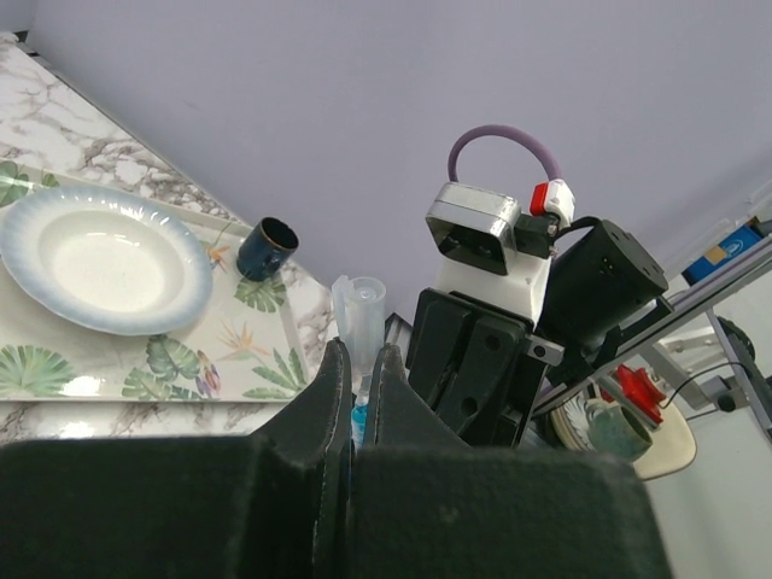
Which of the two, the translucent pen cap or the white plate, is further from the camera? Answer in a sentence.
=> Between the translucent pen cap and the white plate, the greater distance from the camera belongs to the white plate.
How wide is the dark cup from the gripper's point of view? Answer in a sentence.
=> From the image, the width of the dark cup is estimated at 6.0 cm.
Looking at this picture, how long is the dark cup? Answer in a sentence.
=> The real-world length of the dark cup comes to approximately 9.6 cm.
